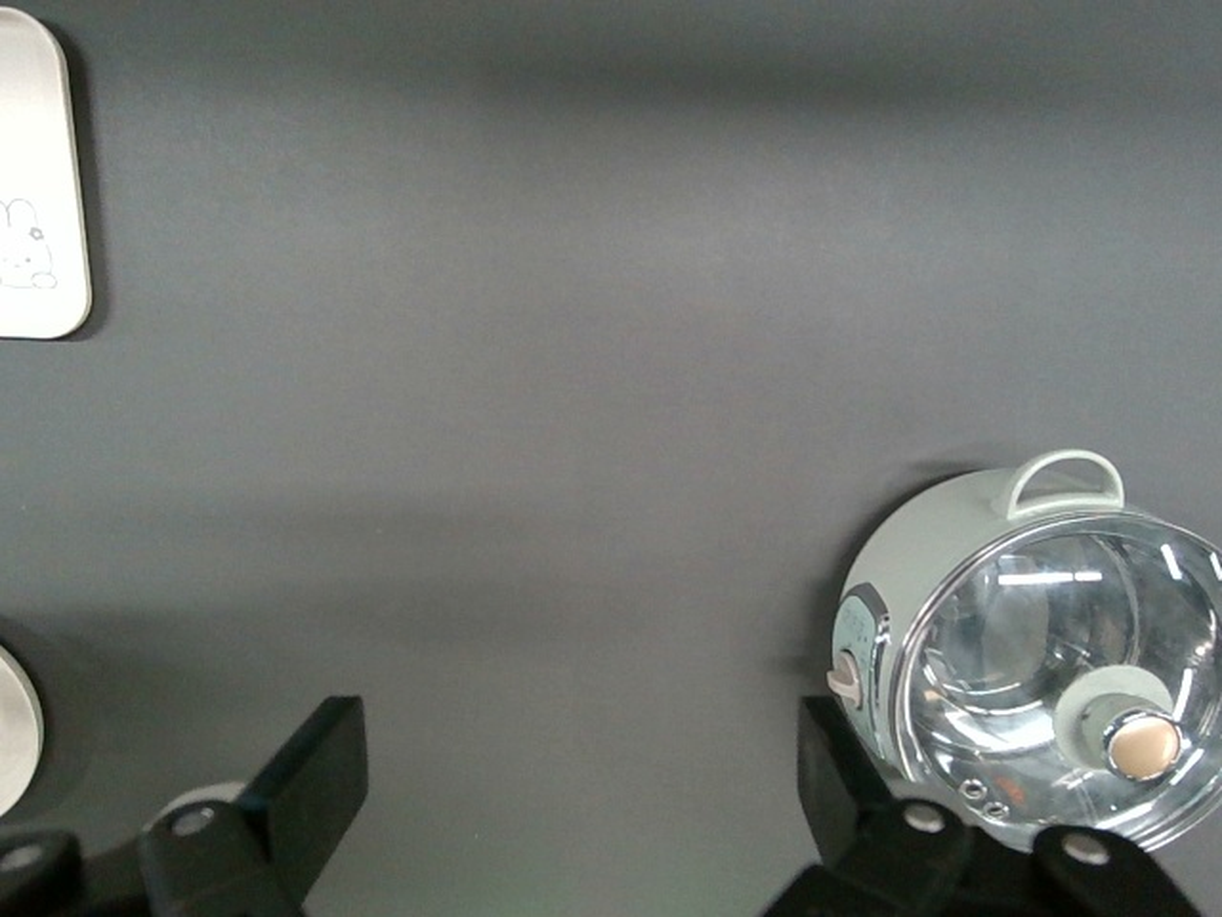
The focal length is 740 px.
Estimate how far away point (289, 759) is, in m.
0.125
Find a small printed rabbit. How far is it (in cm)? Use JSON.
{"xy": [23, 247], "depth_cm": 53.3}
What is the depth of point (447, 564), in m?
0.588
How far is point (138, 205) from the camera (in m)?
0.533
